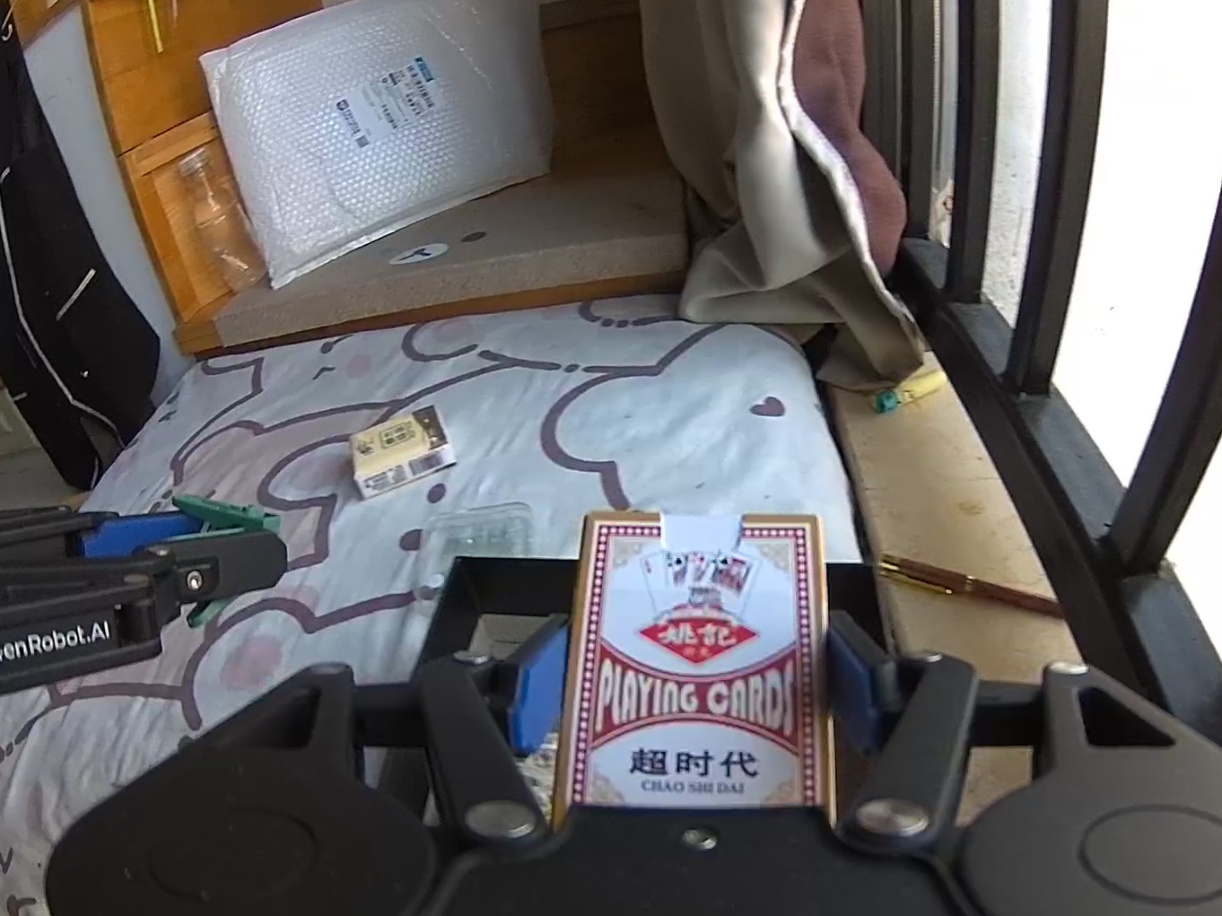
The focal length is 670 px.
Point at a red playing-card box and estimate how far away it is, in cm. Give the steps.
Location: (695, 696)
Edge pixels: (568, 667), (824, 667)
Size in pixels = 824 - 568 = 256 px
Physical size ≈ 5.0 cm
Depth = focal length × physical size / size in pixels = 670 × 5.0 / 256 = 13.1 cm
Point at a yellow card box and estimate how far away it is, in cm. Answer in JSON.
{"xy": [401, 449], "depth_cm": 43.6}
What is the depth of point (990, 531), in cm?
44.9
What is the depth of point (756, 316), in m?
0.583
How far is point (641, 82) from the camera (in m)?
0.964
